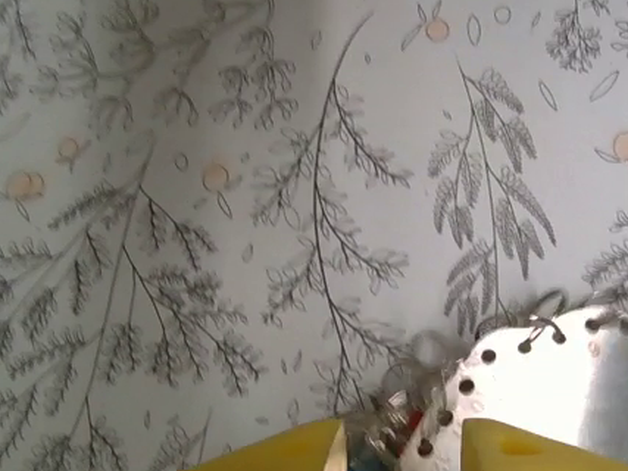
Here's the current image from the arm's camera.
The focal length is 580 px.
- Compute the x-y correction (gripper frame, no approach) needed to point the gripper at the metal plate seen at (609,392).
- Right: 2.4 inches / down: 1.6 inches.
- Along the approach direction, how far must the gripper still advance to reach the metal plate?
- About 2.3 inches.
